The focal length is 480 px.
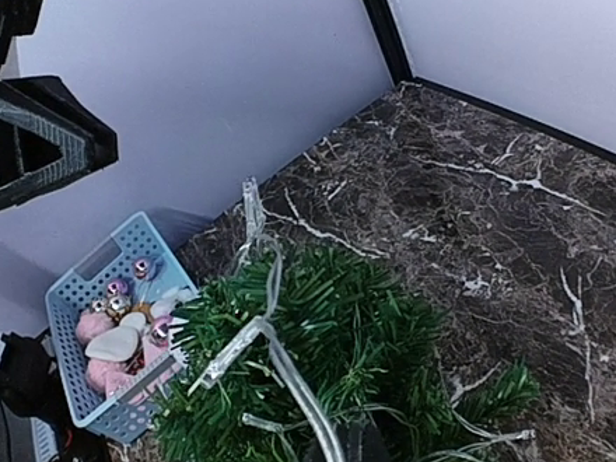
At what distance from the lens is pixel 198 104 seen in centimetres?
70.6

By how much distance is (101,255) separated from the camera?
69.3 cm

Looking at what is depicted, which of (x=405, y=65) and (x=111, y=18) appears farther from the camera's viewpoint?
(x=405, y=65)

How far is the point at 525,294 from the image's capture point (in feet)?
1.480

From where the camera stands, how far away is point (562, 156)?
54.6 centimetres

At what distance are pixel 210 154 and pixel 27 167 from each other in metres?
0.539

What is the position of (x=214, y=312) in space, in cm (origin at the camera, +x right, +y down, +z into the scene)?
(-3.7, 3.3, 18.7)

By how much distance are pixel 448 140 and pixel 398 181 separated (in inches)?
3.97

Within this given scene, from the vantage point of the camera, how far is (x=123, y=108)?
64.9 centimetres

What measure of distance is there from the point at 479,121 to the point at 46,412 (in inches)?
28.24

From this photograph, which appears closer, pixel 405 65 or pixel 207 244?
pixel 207 244

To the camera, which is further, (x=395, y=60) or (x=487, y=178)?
(x=395, y=60)

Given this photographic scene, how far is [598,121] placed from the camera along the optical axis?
0.527 metres

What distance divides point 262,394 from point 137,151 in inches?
23.22

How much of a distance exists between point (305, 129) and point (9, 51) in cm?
63.1

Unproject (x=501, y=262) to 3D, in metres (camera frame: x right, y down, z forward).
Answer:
(0.208, 0.036, 0.489)

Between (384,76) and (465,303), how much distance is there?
526 mm

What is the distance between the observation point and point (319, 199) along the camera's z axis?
26.90 inches

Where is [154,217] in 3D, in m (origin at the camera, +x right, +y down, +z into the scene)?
(-0.249, -0.020, 0.755)

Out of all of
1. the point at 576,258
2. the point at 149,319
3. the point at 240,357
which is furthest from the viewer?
the point at 149,319

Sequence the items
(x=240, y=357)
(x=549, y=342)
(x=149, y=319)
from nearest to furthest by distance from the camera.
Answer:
(x=240, y=357) → (x=549, y=342) → (x=149, y=319)

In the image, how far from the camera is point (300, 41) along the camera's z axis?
29.19 inches

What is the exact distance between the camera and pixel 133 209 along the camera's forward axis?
2.393ft
